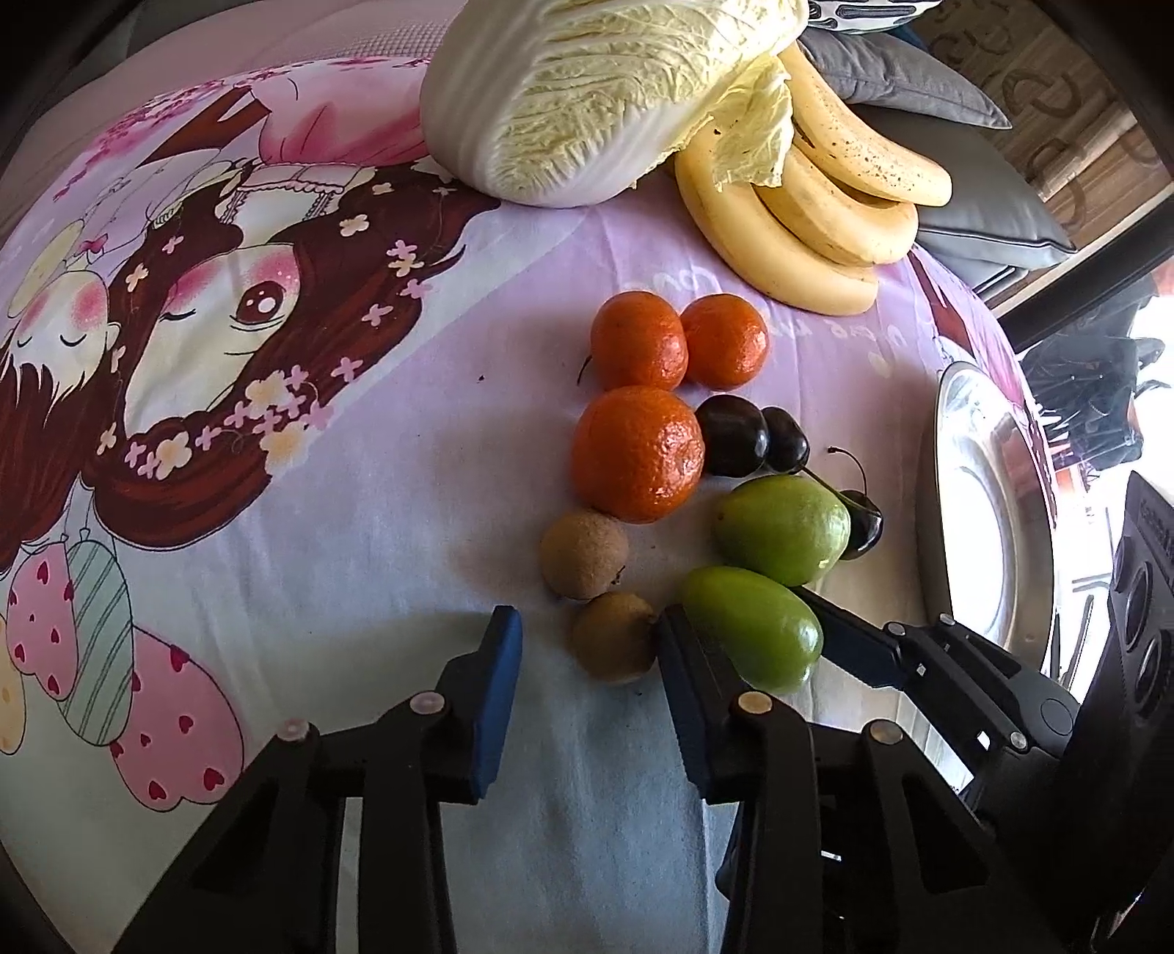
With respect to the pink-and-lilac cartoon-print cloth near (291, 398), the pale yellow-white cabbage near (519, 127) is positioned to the right in the frame.
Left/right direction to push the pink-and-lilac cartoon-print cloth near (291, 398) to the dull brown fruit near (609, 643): right.
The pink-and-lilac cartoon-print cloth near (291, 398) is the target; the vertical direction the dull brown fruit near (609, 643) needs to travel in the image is up.
